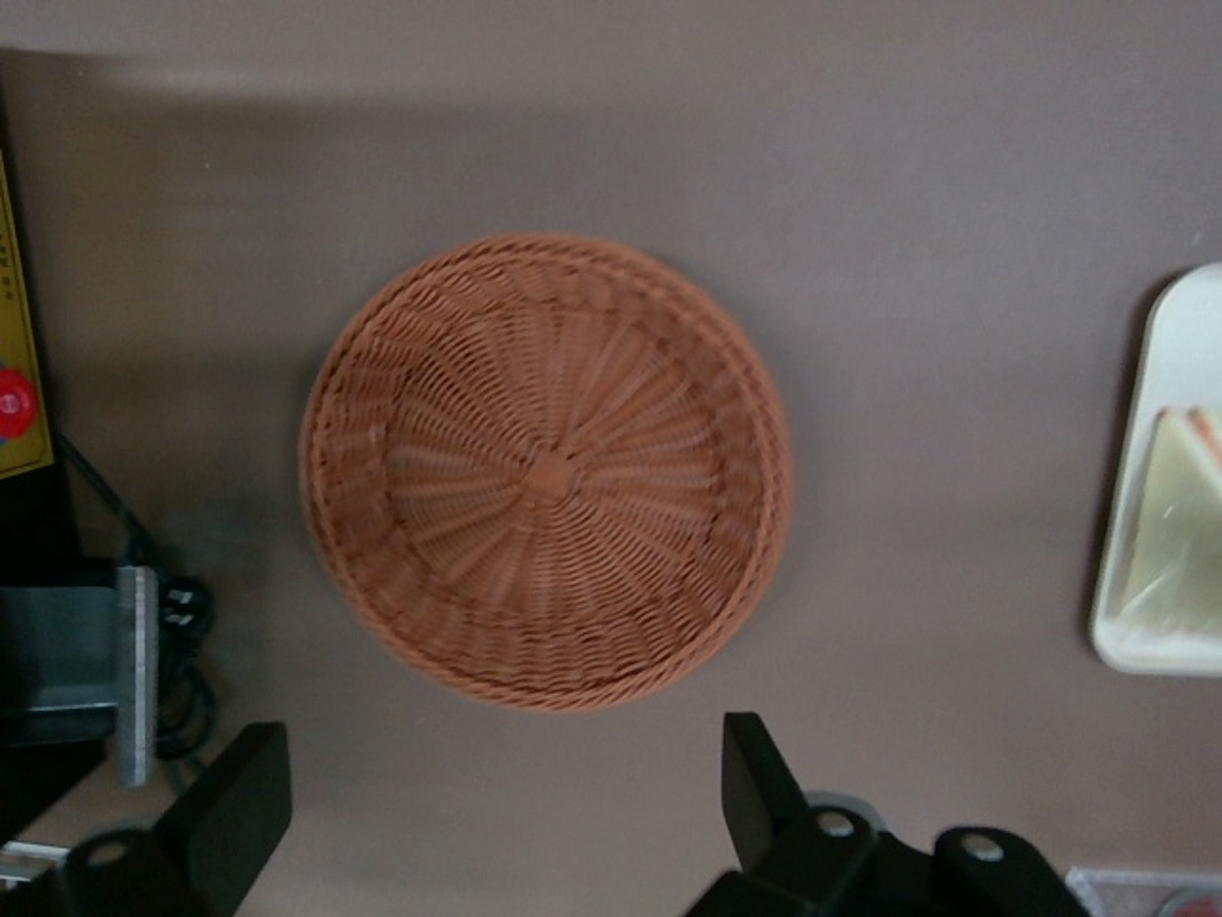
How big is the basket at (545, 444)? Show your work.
Actual size ≈ 29.1 cm
Opposite edges: (439, 257), (655, 689)
Apparent size = √((655 - 439)² + (689 - 257)²) = 483 px
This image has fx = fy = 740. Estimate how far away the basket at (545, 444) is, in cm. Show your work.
Depth = focal length × actual size / apparent size = 740 × 29.1 / 483 = 44.6 cm
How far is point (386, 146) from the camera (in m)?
0.45
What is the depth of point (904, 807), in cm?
54.6
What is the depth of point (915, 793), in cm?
54.3
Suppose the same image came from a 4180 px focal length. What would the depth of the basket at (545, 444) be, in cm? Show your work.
Depth = focal length × actual size / apparent size = 4180 × 29.1 / 483 = 251.8 cm
